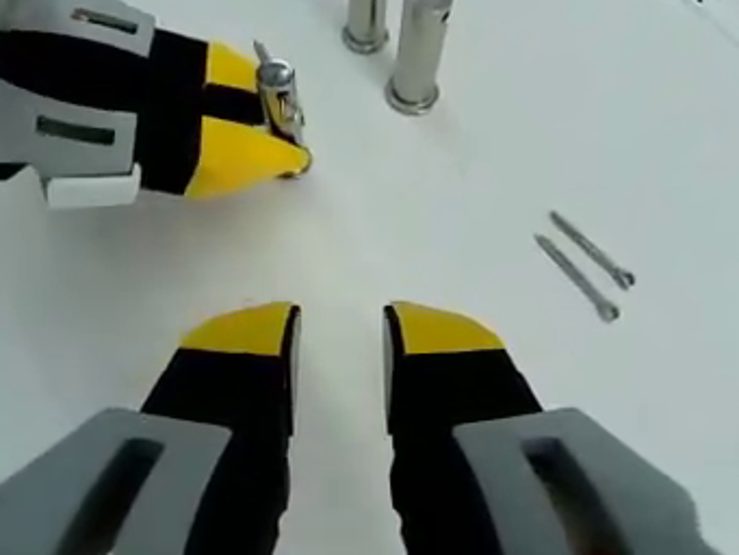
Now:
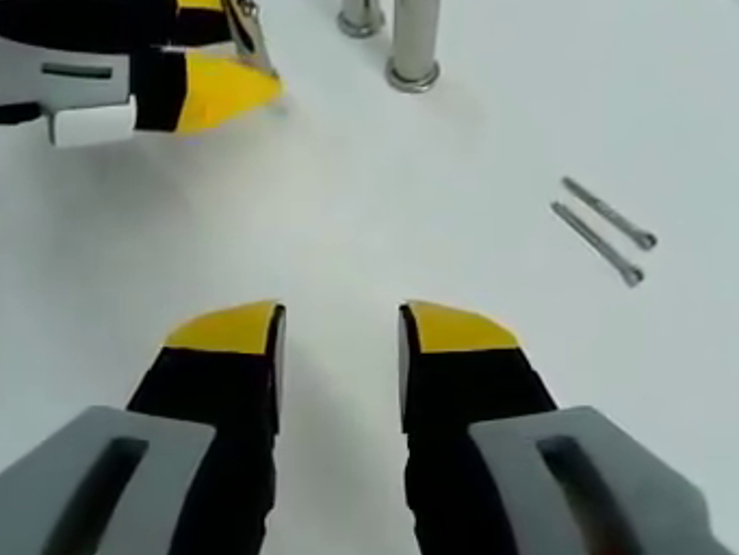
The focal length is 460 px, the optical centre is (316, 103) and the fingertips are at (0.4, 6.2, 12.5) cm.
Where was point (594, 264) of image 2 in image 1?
[572, 297]
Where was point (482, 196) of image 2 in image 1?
[469, 222]
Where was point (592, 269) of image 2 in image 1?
[571, 302]
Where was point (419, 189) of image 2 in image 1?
[410, 211]
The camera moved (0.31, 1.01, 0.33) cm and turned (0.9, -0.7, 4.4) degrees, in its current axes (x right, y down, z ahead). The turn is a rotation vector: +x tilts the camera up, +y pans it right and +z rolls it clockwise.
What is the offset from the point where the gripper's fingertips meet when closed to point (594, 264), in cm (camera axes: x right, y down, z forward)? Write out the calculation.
In image 1: (572, 297)
Lens distortion: too large to triangulate
Depth ≈ 15.1 cm
Right of the camera ≈ 11.1 cm
Down from the camera ≈ 6.4 cm
Offset = (right, down, depth) - fingertips = (11.1, 6.4, 15.1) - (0.4, 6.2, 12.5) = (10.7, 0.2, 2.6) cm
Between the fingers? no
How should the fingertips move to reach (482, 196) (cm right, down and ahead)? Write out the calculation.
In image 1: (469, 222)
Lens distortion: too large to triangulate
Depth ≈ 17.8 cm
Right of the camera ≈ 6.8 cm
Down from the camera ≈ 3.8 cm
Offset = (right, down, depth) - fingertips = (6.8, 3.8, 17.8) - (0.4, 6.2, 12.5) = (6.4, -2.4, 5.3) cm
Between the fingers? no
